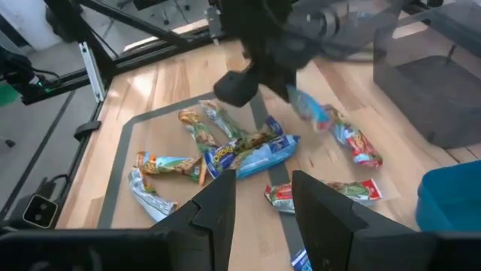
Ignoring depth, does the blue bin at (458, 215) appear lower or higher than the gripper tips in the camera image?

In the camera image, the blue bin at (458, 215) appears lower than the gripper tips.

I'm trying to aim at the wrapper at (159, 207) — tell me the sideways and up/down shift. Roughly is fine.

For the TCP to aim directly at the wrapper at (159, 207), the required in-plane correction is 12 centimeters to the left and 15 centimeters down.

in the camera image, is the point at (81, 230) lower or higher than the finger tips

The point at (81, 230) is lower in the camera image.

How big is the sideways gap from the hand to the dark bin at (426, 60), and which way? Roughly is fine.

The lateral offset of the dark bin at (426, 60) from the gripper fingertips is 30 centimeters to the right.

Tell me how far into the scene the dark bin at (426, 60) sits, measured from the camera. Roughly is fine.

The estimated depth of the dark bin at (426, 60) from the camera is 41 centimeters.

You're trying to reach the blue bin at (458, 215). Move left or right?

With the gripper as reference, the blue bin at (458, 215) sits to the right.

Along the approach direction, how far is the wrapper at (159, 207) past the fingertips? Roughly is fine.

Looking down the gripper's axis, the fingertips are behind the wrapper at (159, 207) by 18 centimeters.

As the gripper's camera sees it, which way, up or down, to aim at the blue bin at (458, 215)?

In the camera picture, the vertical way to aim at the blue bin at (458, 215) is down.

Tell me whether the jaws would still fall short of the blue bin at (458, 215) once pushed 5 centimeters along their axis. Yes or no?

Yes.

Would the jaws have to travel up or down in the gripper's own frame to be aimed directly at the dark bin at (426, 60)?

To aim directly at the dark bin at (426, 60), the end effector must shift, in its own frame, up.

